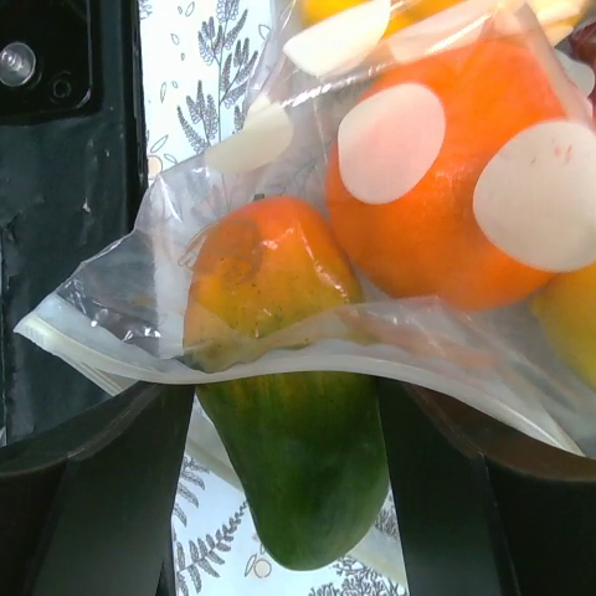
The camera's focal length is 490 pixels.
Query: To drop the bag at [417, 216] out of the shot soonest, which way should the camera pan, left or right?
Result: left
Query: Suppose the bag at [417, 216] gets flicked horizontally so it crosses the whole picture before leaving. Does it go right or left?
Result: left
